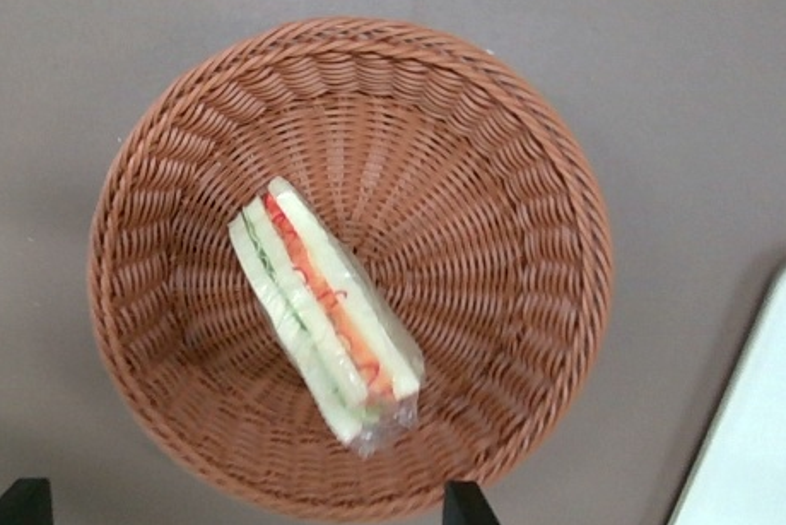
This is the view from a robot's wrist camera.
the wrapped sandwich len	15 centimetres
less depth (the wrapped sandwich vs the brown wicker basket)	the wrapped sandwich
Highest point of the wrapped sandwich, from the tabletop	13 centimetres
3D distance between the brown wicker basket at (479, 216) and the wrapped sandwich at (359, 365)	14 centimetres
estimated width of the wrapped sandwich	6 centimetres
